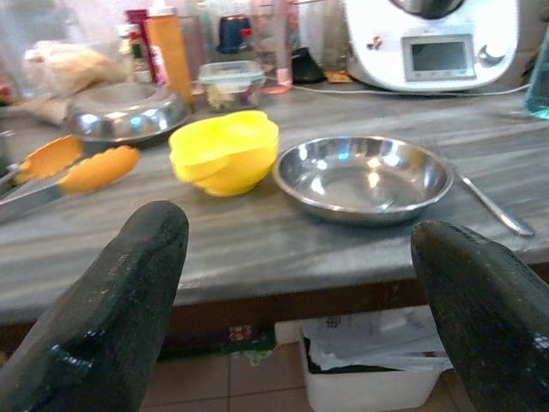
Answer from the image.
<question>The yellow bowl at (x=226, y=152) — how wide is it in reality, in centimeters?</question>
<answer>approx. 10.3 centimeters</answer>
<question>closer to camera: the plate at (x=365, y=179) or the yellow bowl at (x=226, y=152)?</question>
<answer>the yellow bowl</answer>
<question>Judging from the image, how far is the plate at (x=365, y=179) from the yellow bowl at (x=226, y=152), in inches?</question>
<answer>approx. 5.7 inches</answer>
